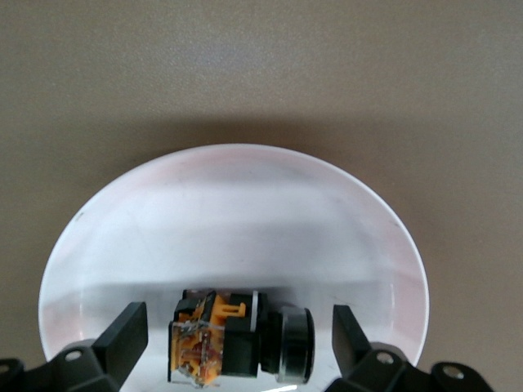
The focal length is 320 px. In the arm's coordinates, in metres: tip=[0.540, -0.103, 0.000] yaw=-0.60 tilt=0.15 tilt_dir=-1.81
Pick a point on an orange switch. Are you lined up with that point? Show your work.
Orange switch: at (237, 335)
Going straight down, the gripper lands at: (242, 312)
Offset right in the image: about -0.002 m
Offset up in the image: about 0.005 m (as if seen from straight overhead; perspective puts the point's pixel below the landing spot)
Image right, in the arm's axes = (cos(yaw), sin(yaw)) = (cos(-0.60), sin(-0.60)) = (0.825, -0.565)
Image up, in the arm's axes = (-sin(yaw), cos(yaw)) = (0.565, 0.825)
Move = offset right * image right + offset up * image up = -0.002 * (0.825, -0.565) + 0.005 * (0.565, 0.825) = (0.001, 0.005) m
Target = tip + move = (0.540, -0.103) + (0.001, 0.005) = (0.541, -0.098) m
Length of the move = sqrt(0.001^2 + 0.005^2) = 0.005 m
Lined up (within 0.02 m)? 0.005 < 0.02, so yes
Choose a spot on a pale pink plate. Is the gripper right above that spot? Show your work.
Pale pink plate: at (237, 204)
Going straight down, the gripper lands at: (242, 312)
Offset right in the image: about -0.001 m
Offset up in the image: about 0.059 m
Image right, in the arm's axes = (cos(yaw), sin(yaw)) = (cos(-0.60), sin(-0.60)) = (0.825, -0.565)
Image up, in the arm's axes = (-sin(yaw), cos(yaw)) = (0.565, 0.825)
Move = offset right * image right + offset up * image up = -0.001 * (0.825, -0.565) + 0.059 * (0.565, 0.825) = (0.033, 0.049) m
Target = tip + move = (0.540, -0.103) + (0.033, 0.049) = (0.573, -0.054) m
Length of the move = sqrt(0.033^2 + 0.049^2) = 0.059 m
Lined up (within 0.02 m)? 0.059 >= 0.02, so no
